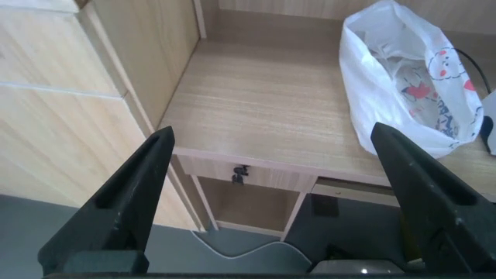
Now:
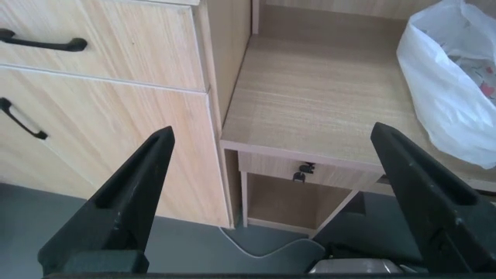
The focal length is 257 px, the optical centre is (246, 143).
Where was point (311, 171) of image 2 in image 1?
[246, 173]
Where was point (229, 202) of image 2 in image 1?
[189, 205]
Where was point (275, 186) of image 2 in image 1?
[245, 189]
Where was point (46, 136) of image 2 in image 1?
out of view
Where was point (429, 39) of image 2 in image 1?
[360, 40]
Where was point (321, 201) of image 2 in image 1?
[287, 203]
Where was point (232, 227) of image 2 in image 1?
[202, 230]
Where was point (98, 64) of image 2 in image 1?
[13, 71]
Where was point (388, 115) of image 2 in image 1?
[323, 117]
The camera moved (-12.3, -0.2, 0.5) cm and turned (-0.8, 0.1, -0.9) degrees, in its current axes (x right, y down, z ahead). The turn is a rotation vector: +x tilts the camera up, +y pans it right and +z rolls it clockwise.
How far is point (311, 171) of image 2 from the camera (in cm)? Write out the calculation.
Match in image 1: (246, 173)
Lens distortion: small
Without the rotation = (246, 173) rotated by (0.8, -0.1, 0.9) degrees = (245, 169)
Shift in x = 245 − 311 = -66 px
Pixels from centre = 245 − 246 = -1 px
Depth = (focal length × move right − pixels from centre × move ahead) ÷ shift = (257 × (-12.3) − (-1) × 0.5) ÷ (-66) = (-3161.1 − (-0.5)) ÷ (-66) = -3160.6 ÷ (-66) = 47.9 cm
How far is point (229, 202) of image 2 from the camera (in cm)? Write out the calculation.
Match in image 1: (189, 205)
Lens distortion: small
Without the rotation = (189, 205) rotated by (0.8, -0.1, 0.9) degrees = (188, 200)
Shift in x = 188 − 229 = -41 px
Pixels from centre = 188 − 246 = -58 px
Depth = (focal length × move right − pixels from centre × move ahead) ÷ shift = (257 × (-12.3) − (-58) × 0.5) ÷ (-41) = (-3161.1 − (-29)) ÷ (-41) = -3132.1 ÷ (-41) = 76.4 cm
